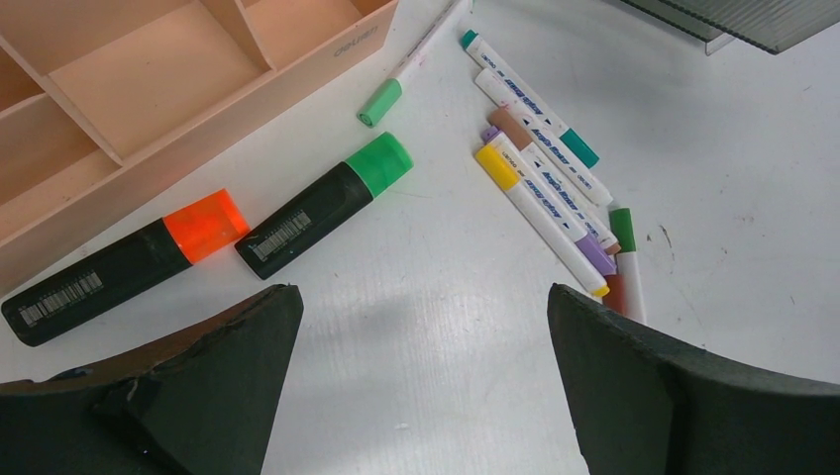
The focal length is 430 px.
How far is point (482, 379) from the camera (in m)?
0.25
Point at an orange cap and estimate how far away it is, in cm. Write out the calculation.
Pixel: (208, 225)
Endpoints: (176, 242), (236, 208)
Apparent span = sqrt((236 - 176)**2 + (242 - 208)**2) = 69 px
Real span ~ 3.2 cm
Depth = focal length * real span / apparent span = 430 * 3.2 / 69 = 19.9 cm
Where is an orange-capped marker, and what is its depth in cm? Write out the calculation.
Pixel: (158, 251)
Endpoints: (112, 244), (138, 294)
Apparent span = sqrt((138 - 112)**2 + (294 - 244)**2) = 56 px
Real span ~ 2.6 cm
Depth = focal length * real span / apparent span = 430 * 2.6 / 56 = 20.0 cm
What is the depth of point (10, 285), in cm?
19.0
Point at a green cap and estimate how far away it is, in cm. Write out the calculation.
Pixel: (380, 162)
Endpoints: (367, 145), (395, 181)
Apparent span = sqrt((395 - 367)**2 + (181 - 145)**2) = 46 px
Real span ~ 2.5 cm
Depth = focal length * real span / apparent span = 430 * 2.5 / 46 = 23.4 cm
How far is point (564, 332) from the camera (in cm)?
13.2
